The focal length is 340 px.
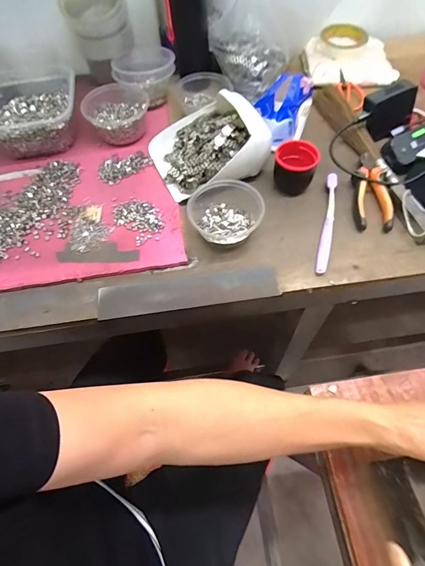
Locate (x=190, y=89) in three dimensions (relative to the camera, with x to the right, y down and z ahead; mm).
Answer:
(-43, -372, 647)

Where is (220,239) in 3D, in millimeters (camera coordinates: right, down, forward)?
(12, -62, 474)

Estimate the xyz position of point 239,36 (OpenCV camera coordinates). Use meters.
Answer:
(0.048, -0.449, 0.611)

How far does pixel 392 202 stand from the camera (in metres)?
0.51

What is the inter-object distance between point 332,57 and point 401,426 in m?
0.71

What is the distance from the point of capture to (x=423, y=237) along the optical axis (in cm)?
47.2

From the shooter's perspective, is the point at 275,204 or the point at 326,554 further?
the point at 326,554

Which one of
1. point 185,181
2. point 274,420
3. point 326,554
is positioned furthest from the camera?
point 326,554

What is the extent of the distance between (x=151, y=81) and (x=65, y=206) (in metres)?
0.29

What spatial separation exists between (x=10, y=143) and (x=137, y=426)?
1.718ft

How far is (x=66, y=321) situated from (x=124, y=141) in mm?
329

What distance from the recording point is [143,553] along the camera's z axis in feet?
1.33

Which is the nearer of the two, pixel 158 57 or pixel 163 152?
pixel 163 152

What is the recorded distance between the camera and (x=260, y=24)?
1.930 ft

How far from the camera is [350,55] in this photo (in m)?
0.68

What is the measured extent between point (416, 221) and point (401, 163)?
0.380ft

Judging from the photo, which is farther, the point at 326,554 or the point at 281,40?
the point at 326,554

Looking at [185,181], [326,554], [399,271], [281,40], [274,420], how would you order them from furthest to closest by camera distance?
[326,554]
[281,40]
[185,181]
[399,271]
[274,420]

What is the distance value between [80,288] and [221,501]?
1.165 feet

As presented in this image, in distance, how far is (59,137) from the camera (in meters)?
0.57

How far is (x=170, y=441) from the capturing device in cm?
30.1

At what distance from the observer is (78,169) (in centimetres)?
55.9

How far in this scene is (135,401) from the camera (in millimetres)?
304
